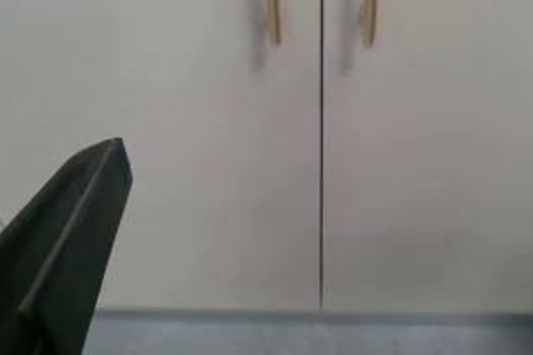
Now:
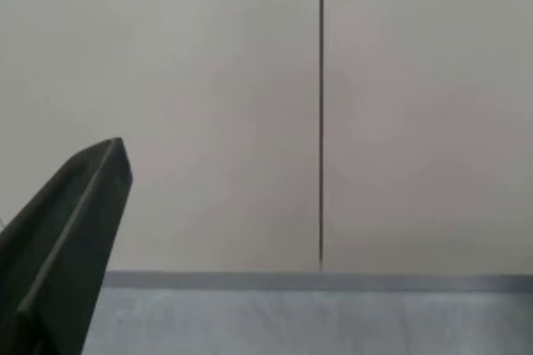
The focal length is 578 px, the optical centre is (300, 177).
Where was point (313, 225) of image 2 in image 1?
[313, 270]
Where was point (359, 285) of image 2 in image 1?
[356, 318]
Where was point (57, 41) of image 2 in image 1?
[83, 116]
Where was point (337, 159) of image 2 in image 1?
[336, 215]
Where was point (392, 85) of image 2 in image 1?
[385, 154]
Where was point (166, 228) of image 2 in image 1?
[178, 272]
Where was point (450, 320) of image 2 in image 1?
[442, 353]
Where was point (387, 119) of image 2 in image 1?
[381, 181]
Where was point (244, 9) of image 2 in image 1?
[252, 91]
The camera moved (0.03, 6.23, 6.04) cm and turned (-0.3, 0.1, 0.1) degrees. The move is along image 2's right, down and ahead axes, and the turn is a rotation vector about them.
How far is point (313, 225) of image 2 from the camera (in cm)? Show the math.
Match in image 1: (313, 270)
Lens distortion: small
Corrected for the turn = (313, 270) rotated by (0.3, -0.1, -0.1) degrees = (312, 267)
Shift in y = 267 - 225 = 42 px
Pixels from centre = 267 - 177 = 90 px
Depth = (focal length * move down - pixels from centre * move ahead) / shift = (578 * 6.23 - 90 * 6.04) / 42 = (3600.94 - 543.6) / 42 = 3057.34 / 42 = 72.8 cm
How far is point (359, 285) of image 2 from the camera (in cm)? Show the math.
Match in image 1: (356, 318)
Lens distortion: small
Corrected for the turn = (356, 318) rotated by (0.3, -0.1, -0.1) degrees = (355, 315)
Shift in y = 315 - 285 = 30 px
Pixels from centre = 315 - 177 = 138 px
Depth = (focal length * move down - pixels from centre * move ahead) / shift = (578 * 6.23 - 138 * 6.04) / 30 = (3600.94 - 833.52) / 30 = 2767.42 / 30 = 92.2 cm
